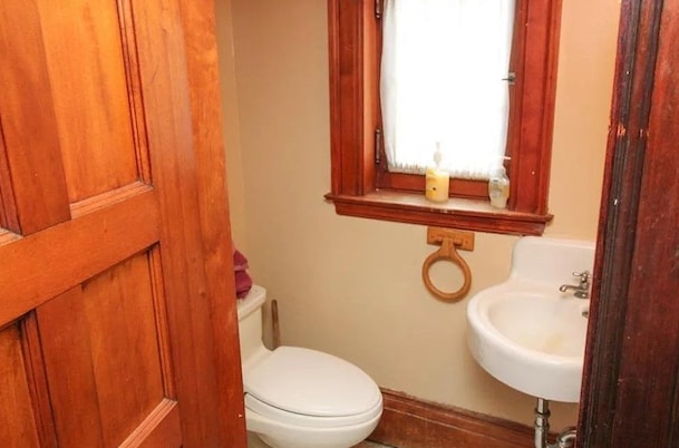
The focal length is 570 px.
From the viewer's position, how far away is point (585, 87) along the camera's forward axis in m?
1.62

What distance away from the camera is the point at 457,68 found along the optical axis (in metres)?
1.86

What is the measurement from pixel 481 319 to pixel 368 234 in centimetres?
63

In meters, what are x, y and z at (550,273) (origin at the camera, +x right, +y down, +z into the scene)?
(0.66, 0.16, 1.78)

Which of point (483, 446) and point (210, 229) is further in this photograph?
point (483, 446)

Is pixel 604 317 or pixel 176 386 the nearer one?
pixel 604 317

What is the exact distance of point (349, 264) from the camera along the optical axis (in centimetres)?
216

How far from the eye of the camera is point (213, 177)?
0.95m

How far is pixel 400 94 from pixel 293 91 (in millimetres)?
391

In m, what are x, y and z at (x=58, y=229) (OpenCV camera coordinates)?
(-0.31, 0.01, 0.63)

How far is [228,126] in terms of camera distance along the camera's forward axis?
215 cm

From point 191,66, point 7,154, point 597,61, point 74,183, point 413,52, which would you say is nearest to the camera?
point 7,154

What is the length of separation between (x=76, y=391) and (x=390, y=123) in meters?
1.54

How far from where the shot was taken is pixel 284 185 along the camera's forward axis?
7.19ft

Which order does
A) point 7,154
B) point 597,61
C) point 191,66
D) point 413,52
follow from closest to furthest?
1. point 7,154
2. point 191,66
3. point 597,61
4. point 413,52

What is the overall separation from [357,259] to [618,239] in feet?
5.19

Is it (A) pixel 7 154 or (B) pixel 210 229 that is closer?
(A) pixel 7 154

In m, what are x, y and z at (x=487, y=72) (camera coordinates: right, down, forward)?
(0.48, -0.48, 1.82)

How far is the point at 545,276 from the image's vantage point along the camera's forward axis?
1.79 m

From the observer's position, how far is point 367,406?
5.87 ft

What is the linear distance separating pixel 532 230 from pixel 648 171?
1289 millimetres

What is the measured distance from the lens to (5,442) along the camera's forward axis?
59cm

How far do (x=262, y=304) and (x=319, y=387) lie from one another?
0.45 meters
